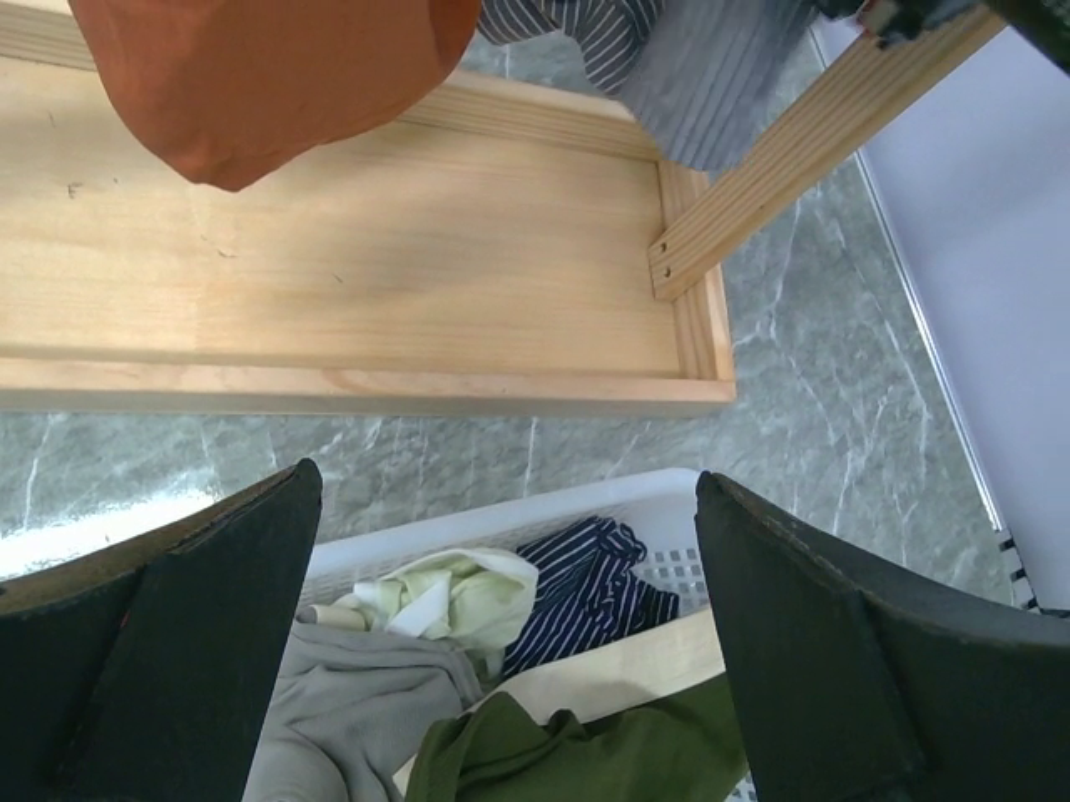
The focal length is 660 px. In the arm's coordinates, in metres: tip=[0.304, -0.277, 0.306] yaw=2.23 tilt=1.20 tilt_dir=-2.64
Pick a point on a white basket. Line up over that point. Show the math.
White basket: at (502, 527)
Spot straight below the gripper: (376, 541)
Gap right in the image ≈ 0.064 m
Gap up in the image ≈ 0.010 m
Image right, in the arm's axes = (cos(yaw), sin(yaw)) = (cos(2.23), sin(2.23)) = (-0.612, 0.790)
Image up, in the arm's axes = (-sin(yaw), cos(yaw)) = (-0.790, -0.612)
Move = gap right × image right + gap up × image up = 0.064 × (-0.612, 0.790) + 0.010 × (-0.790, -0.612) = (-0.047, 0.044) m
Target = tip + move = (0.304, -0.277) + (-0.047, 0.044) = (0.257, -0.233) m
Length of the move = √((-0.047)² + 0.044²) = 0.064 m
Lined up already (within 0.02 m)? 0.064 ≥ 0.02, so no
